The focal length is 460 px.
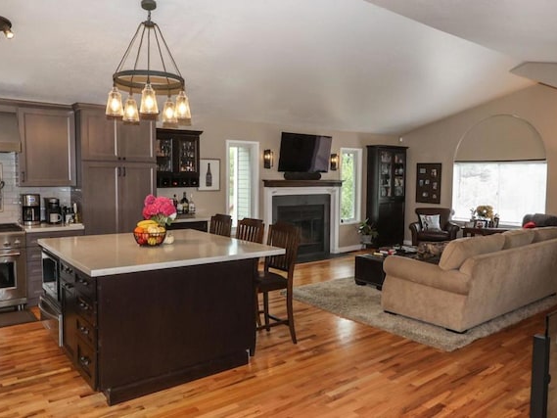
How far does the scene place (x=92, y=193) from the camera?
19.0ft

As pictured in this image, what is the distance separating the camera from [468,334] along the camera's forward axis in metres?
4.45

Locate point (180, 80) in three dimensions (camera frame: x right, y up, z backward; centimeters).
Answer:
(-69, 91, -330)

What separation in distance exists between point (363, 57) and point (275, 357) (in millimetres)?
3830

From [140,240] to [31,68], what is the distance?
8.19ft

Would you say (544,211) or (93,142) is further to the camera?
(544,211)

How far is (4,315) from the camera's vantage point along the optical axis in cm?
515

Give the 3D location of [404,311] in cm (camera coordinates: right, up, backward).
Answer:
(135, -110, -490)

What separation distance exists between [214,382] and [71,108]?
401 centimetres

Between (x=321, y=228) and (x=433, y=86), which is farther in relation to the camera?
(x=321, y=228)

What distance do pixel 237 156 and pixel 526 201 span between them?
5.39 meters

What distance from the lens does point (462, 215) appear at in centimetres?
939

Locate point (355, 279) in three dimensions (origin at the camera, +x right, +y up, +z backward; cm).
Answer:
(109, -99, -647)

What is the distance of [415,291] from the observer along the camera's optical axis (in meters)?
4.75

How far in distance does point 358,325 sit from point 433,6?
307cm

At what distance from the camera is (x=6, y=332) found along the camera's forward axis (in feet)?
15.1

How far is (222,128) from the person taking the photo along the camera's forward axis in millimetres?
7438

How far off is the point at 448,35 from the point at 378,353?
3848 millimetres

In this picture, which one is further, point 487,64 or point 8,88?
point 487,64

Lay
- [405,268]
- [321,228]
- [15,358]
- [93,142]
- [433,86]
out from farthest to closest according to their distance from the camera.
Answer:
[321,228]
[433,86]
[93,142]
[405,268]
[15,358]

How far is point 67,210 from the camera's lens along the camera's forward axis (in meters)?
5.98

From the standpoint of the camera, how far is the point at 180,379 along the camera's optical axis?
11.3ft

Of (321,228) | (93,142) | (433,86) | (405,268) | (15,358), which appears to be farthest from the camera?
(321,228)
